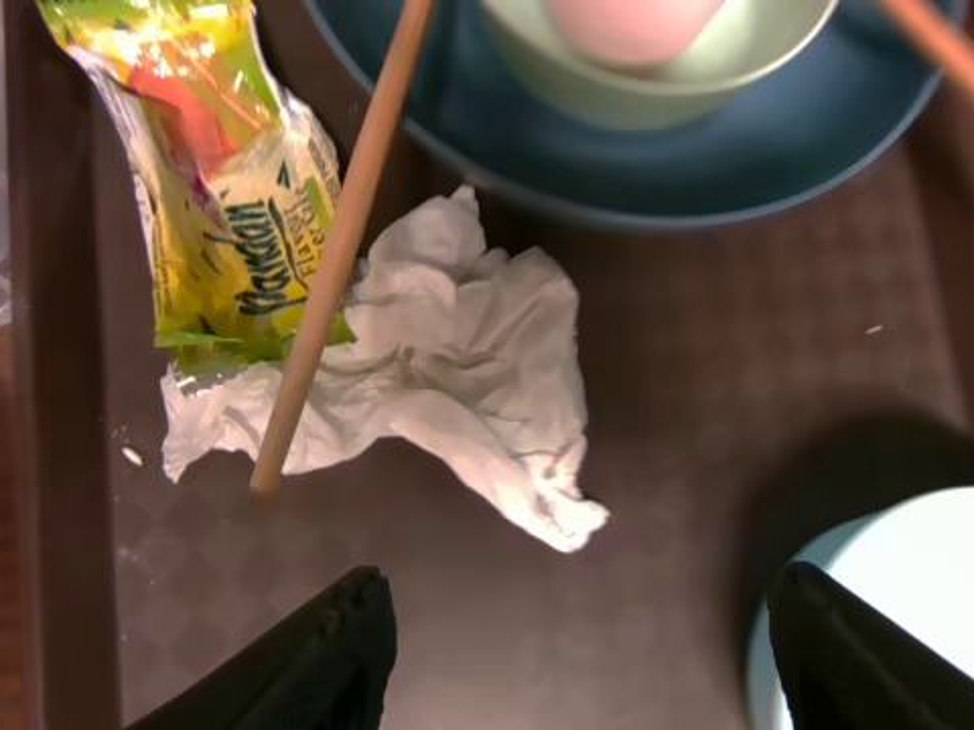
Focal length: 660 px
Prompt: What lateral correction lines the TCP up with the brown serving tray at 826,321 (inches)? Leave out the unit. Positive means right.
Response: 3.4

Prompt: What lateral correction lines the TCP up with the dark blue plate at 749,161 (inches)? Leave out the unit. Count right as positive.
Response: 2.2

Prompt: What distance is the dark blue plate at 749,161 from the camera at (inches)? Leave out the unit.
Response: 8.2

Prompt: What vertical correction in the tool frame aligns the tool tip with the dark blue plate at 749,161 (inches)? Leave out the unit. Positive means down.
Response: -1.5

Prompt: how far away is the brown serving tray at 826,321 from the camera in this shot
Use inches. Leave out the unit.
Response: 9.0

